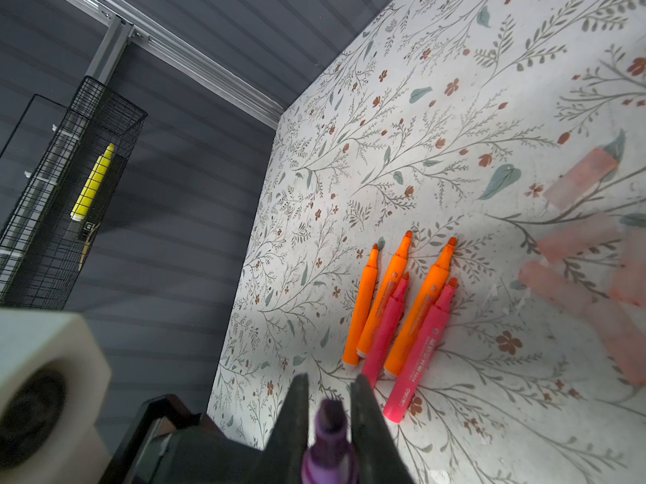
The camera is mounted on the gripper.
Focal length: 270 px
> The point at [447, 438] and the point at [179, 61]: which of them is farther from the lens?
point at [179, 61]
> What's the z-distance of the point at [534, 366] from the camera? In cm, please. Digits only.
16
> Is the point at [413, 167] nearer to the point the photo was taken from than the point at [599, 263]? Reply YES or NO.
NO
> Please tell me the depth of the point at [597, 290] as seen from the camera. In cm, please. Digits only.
15
